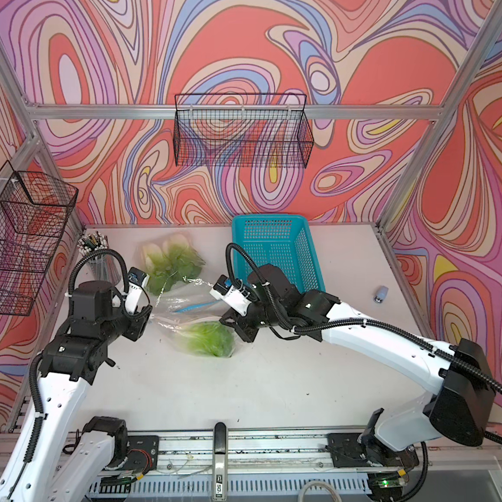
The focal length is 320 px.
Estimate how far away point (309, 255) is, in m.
1.023
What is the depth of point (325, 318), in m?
0.538
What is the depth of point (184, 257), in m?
1.007
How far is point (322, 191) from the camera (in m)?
1.158
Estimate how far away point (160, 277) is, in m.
0.983
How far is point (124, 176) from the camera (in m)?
1.099
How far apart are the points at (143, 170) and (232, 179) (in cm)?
30.8
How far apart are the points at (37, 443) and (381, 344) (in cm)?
50.3
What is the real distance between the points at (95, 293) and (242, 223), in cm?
69.2
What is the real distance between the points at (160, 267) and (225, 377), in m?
0.378
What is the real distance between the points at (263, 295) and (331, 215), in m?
0.770
